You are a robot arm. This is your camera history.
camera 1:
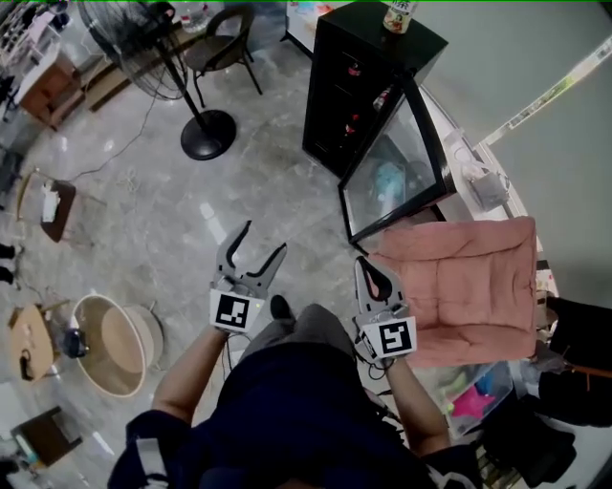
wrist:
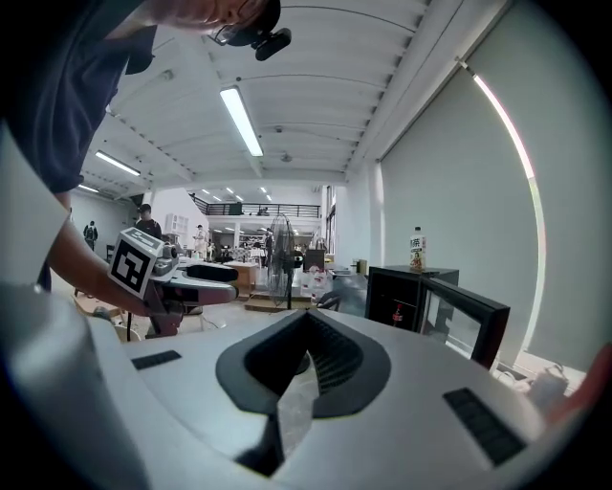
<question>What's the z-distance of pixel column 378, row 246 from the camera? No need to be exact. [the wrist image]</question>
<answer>2.0 meters from the camera.</answer>
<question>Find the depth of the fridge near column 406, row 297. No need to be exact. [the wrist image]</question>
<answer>Around 0.7 meters.</answer>
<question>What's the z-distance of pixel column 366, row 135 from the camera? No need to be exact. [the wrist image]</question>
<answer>It's roughly 1.9 meters from the lens.</answer>
